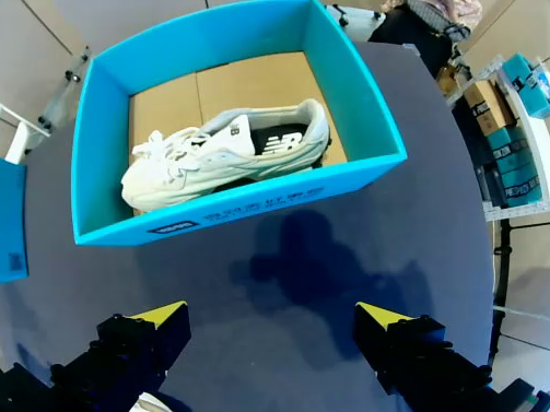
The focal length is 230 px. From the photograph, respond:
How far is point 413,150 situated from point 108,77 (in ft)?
1.834

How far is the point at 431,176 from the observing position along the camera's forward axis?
1.158 feet

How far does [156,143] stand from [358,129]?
258 mm

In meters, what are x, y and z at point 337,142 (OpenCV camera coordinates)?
(0.099, -0.103, 0.351)

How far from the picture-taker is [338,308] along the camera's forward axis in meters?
0.313

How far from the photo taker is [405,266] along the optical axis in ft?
1.069

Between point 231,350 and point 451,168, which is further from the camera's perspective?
point 451,168

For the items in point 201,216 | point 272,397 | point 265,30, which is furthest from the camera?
point 265,30

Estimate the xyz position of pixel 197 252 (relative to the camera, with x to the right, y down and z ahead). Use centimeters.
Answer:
(-11.5, 6.8, 32.1)

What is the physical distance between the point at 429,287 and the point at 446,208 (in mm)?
151

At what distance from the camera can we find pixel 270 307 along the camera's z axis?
312mm

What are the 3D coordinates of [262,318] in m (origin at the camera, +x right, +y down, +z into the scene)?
(-0.017, 0.165, 0.309)

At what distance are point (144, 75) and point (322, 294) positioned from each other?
0.482 metres

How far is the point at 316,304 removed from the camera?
0.314m

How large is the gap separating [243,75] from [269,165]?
0.750ft

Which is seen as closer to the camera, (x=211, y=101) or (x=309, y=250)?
(x=309, y=250)

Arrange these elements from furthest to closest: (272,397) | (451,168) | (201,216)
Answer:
(451,168)
(272,397)
(201,216)

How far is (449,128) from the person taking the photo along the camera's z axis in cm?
37.5

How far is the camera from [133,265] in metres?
0.314

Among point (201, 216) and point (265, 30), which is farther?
point (265, 30)

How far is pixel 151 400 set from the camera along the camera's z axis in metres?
0.252

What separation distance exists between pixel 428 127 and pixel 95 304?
2.385 ft

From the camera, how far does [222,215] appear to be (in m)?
0.268
